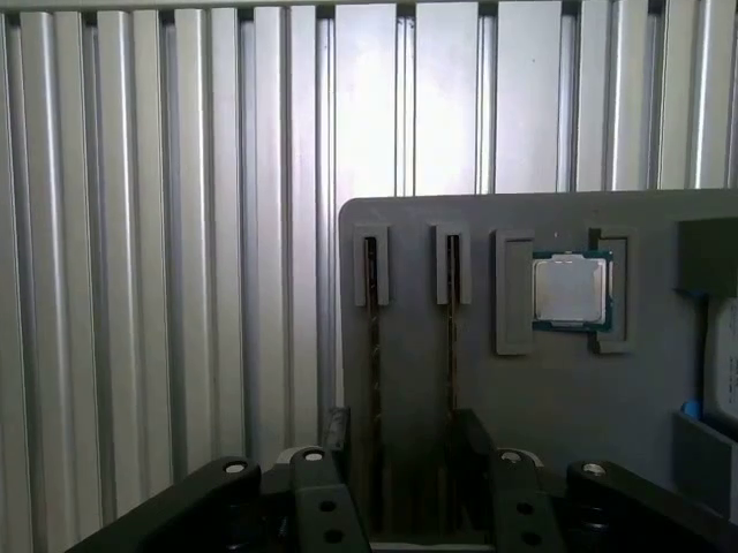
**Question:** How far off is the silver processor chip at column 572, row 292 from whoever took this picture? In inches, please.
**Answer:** It's 8.2in away.

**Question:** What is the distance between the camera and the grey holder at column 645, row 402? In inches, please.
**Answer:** About 8.6in from the camera.

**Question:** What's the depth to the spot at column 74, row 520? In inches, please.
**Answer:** Roughly 9.5in.

